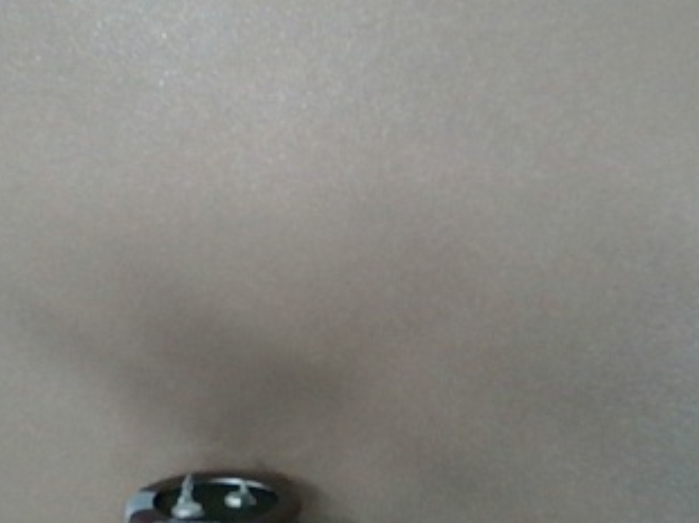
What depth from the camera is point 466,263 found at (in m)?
0.161

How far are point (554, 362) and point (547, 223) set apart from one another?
26mm

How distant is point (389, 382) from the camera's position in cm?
16.3

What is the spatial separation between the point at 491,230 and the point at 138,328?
68 millimetres

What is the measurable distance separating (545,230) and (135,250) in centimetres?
7.5

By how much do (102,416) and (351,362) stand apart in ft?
0.162

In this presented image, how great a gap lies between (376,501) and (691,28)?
0.334ft

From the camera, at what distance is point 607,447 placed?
16.4 centimetres

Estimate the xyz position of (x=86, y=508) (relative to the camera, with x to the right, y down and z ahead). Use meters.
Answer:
(-0.052, 0.049, 0.166)

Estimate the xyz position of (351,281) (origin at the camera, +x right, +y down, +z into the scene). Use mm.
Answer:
(0, 4, 162)

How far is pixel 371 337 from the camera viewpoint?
162 mm

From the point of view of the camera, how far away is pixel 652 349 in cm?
16.2

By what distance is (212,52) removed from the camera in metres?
0.158

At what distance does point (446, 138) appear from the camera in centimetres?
15.9

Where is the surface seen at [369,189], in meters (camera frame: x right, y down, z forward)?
(0.003, -0.013, 0.160)

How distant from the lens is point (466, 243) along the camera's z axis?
16.1cm

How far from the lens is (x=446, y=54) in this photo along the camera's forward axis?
15.8cm

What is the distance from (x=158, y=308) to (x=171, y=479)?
32 millimetres
